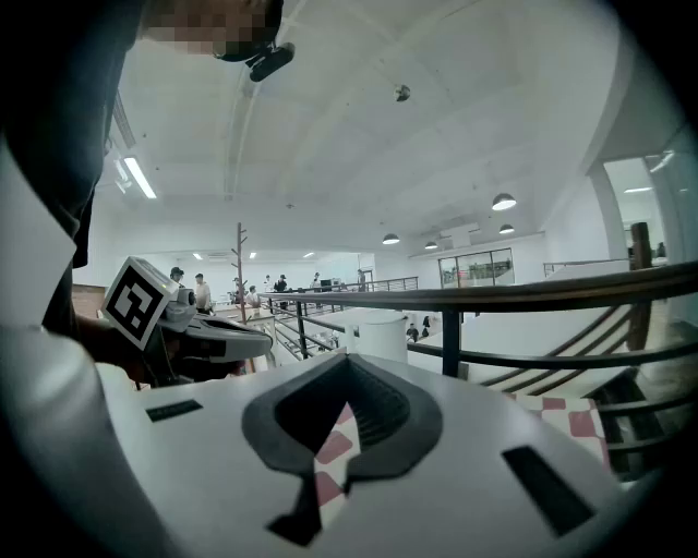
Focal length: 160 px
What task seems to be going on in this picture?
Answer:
Someone appears to be handling a checkered piece of material with hand-held grippers.
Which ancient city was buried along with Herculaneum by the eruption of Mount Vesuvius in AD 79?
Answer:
Pompeii
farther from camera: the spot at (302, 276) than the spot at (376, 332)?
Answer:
yes
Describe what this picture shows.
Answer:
A wrist-level fisheye view shows a pale gripper near red-and-white checkered material, a second device with a black-and-white square marker, and a white room with railings, hanging lamps and people in the background.
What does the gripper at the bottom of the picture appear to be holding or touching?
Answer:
A red-and-white checkered cloth-like material
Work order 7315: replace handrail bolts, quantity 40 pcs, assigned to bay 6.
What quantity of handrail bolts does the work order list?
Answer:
The work order lists 40 pcs of handrail bolts.
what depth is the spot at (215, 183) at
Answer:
about 2.67 m
